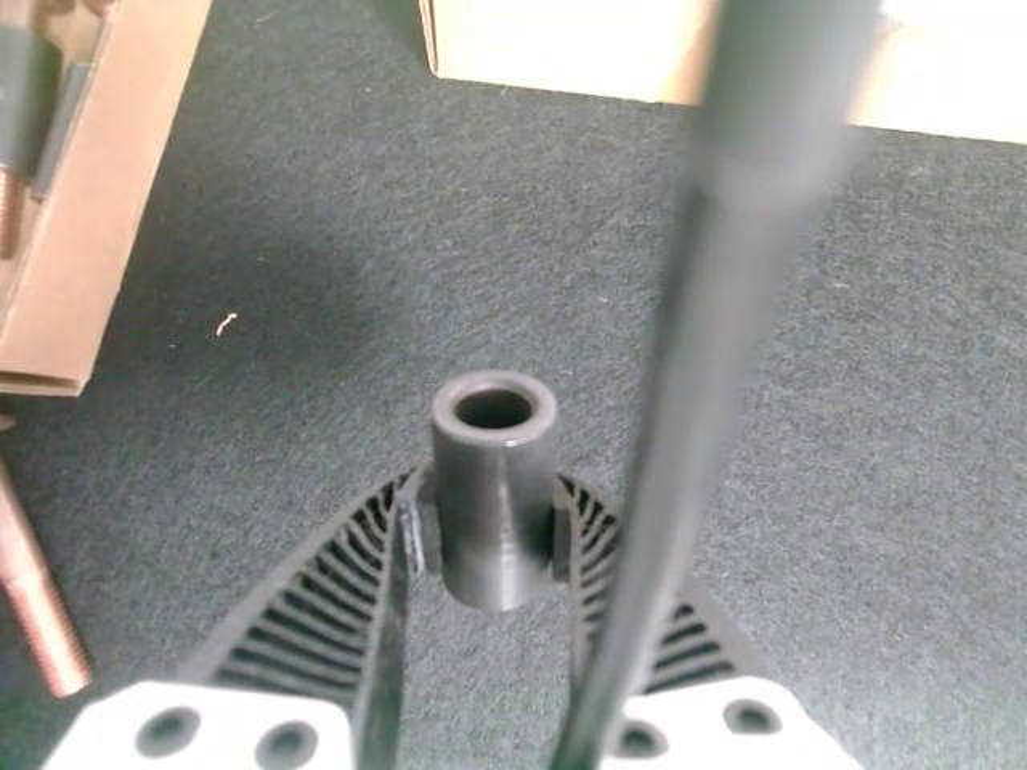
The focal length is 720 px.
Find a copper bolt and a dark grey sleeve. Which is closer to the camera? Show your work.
Copper bolt: at (37, 600), depth ~ 17.6 cm
Dark grey sleeve: at (493, 466), depth ~ 10.7 cm
Comparison: 10.7 < 17.6
Closer: dark grey sleeve
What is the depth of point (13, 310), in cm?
16.0
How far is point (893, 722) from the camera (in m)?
0.196
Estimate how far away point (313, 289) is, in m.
0.200
